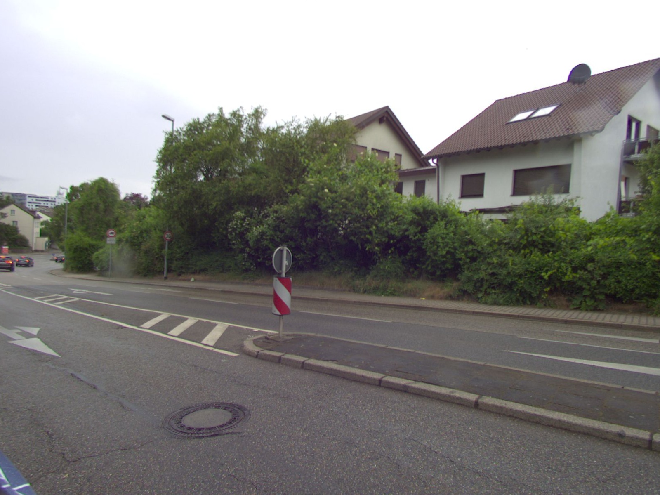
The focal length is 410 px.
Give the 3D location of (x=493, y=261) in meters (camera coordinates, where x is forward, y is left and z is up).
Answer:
(13.57, -5.27, -0.44)

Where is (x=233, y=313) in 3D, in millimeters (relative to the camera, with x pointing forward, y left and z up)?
(10999, 2618, -1722)

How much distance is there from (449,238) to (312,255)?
6380 millimetres

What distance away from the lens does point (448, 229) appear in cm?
1527

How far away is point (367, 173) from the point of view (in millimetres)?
18855

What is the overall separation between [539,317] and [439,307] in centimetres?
273

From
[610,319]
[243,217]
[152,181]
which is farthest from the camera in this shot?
[152,181]

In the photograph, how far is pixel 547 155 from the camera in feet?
68.7

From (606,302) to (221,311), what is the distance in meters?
10.6

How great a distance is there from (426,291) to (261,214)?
32.0 ft

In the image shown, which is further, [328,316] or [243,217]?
[243,217]

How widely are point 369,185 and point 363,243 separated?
3314mm

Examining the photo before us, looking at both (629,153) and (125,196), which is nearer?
(629,153)

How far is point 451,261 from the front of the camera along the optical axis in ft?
49.1

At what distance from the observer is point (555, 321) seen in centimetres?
1054

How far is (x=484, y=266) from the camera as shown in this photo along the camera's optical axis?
1373 centimetres

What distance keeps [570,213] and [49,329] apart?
15.1m

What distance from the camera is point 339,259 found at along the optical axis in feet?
60.2

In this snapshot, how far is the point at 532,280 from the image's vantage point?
12610 mm

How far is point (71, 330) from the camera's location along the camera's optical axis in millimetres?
8229

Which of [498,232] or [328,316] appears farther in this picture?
[498,232]

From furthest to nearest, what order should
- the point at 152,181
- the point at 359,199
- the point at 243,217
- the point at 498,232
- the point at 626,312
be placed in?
1. the point at 152,181
2. the point at 243,217
3. the point at 359,199
4. the point at 498,232
5. the point at 626,312

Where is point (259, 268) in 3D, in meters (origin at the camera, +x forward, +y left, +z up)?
(21.73, 3.77, -1.08)
